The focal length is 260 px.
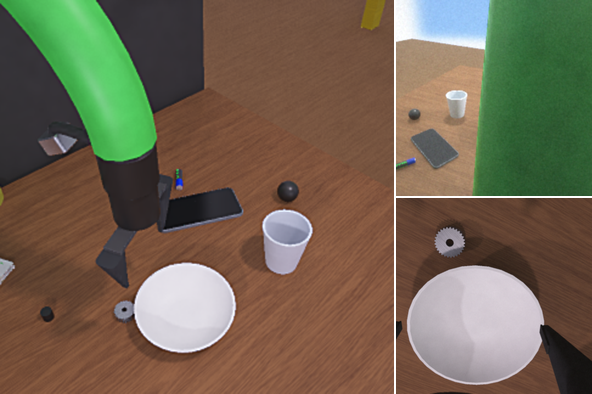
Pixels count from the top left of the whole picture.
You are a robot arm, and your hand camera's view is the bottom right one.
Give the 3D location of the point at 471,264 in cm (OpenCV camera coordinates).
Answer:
(-2.6, -3.6, 29.0)

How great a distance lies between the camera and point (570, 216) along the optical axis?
0.273 meters

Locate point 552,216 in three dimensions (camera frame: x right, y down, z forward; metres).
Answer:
(0.062, -0.084, 0.272)

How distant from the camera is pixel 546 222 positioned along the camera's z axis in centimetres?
27.5

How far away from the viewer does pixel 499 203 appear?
265mm

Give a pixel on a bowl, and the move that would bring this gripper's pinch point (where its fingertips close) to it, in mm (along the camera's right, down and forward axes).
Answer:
(475, 325), offset (-7, 15, 139)

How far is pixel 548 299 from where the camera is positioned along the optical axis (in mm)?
310

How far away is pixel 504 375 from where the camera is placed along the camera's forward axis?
1.002 ft

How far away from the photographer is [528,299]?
279 millimetres

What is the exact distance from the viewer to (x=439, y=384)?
0.357 m

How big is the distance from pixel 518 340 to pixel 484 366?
54mm

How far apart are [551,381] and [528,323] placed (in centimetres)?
11.4

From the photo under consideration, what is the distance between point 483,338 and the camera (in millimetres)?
324

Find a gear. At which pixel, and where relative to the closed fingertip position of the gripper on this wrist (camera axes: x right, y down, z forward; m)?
[448, 247], offset (-0.031, -0.072, 0.091)
